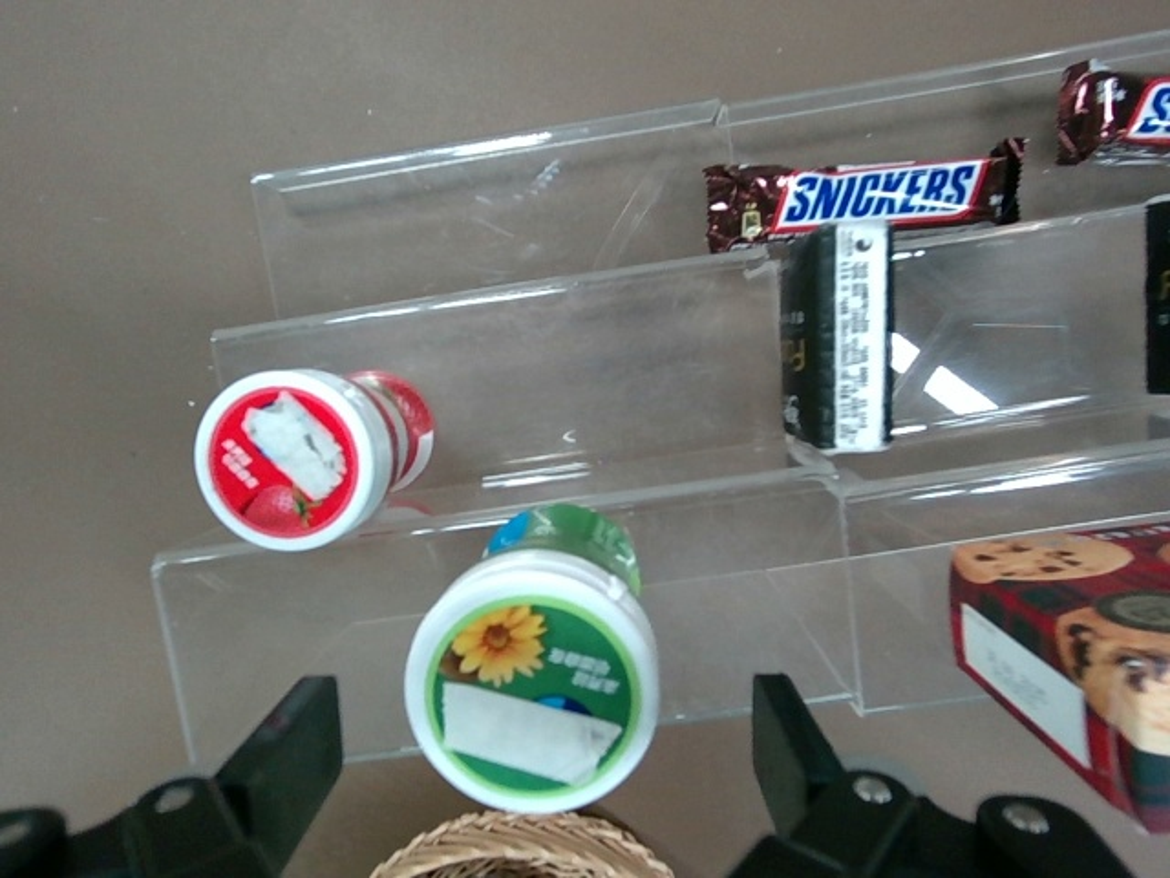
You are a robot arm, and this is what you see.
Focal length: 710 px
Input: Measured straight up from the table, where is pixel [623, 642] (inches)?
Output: 9.1 inches
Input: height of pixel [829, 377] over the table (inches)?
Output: 5.5 inches
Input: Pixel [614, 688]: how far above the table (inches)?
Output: 9.2 inches
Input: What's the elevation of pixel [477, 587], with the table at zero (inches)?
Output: 9.1 inches
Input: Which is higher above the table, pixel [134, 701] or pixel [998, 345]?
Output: Pixel [998, 345]
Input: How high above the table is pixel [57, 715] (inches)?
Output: 0.0 inches
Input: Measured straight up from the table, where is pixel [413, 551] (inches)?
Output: 5.6 inches
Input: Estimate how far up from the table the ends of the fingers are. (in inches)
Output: 8.8 inches
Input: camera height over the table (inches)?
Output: 14.7 inches
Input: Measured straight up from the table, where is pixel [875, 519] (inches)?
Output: 5.6 inches
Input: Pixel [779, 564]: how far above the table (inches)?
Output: 5.4 inches
